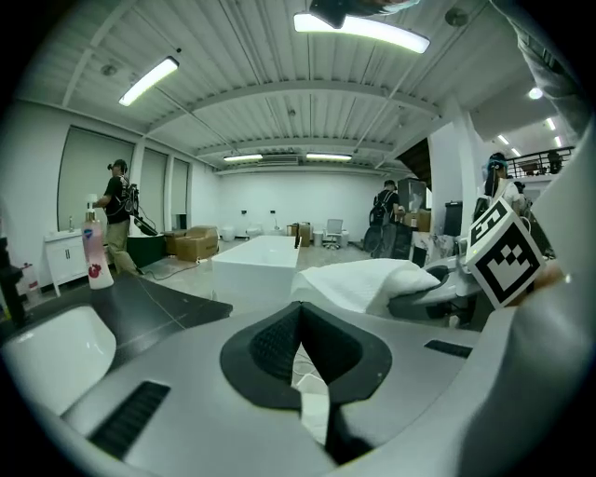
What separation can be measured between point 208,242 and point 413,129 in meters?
4.857

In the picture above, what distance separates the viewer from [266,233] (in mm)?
5104

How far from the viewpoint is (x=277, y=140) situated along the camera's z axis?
3.157 metres

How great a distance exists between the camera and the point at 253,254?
1.975 meters

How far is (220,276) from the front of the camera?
1.084m

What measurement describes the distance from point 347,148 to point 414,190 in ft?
6.472

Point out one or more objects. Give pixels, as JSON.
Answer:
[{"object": "towel", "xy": [363, 280]}]

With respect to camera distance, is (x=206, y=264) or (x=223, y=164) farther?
(x=223, y=164)

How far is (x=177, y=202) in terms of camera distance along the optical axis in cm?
330.0

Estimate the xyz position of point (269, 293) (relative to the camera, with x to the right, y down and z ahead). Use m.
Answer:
(-0.236, 0.466, 1.060)

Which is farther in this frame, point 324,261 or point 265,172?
point 265,172

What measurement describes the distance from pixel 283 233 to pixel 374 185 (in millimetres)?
3591

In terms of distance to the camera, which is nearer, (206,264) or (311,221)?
(206,264)

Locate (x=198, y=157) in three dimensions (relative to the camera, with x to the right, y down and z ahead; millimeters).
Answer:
(-3097, -2368, 3495)

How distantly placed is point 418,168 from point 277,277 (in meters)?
4.394

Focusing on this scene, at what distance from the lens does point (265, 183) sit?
4859 mm

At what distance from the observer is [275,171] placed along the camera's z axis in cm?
477.8

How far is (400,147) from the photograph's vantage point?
252.7 centimetres
